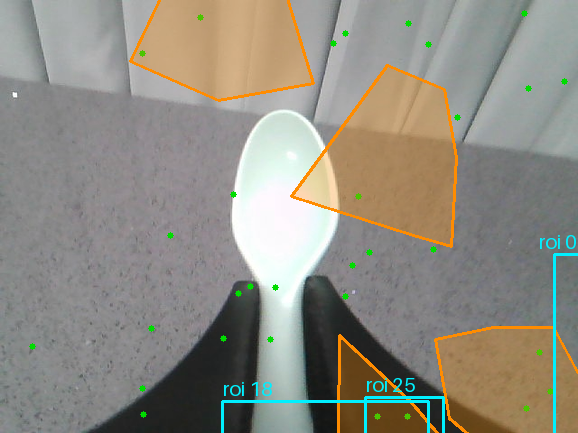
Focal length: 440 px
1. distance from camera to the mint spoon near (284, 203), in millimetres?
151
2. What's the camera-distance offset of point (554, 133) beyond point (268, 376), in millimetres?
569
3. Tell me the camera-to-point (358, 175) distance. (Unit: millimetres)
581
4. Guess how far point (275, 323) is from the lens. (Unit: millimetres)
102
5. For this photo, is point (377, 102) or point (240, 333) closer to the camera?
point (240, 333)
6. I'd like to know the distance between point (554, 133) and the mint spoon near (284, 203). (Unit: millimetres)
664
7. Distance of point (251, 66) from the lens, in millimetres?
617
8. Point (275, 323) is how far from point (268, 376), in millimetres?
11
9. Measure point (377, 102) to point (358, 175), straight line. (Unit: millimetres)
135
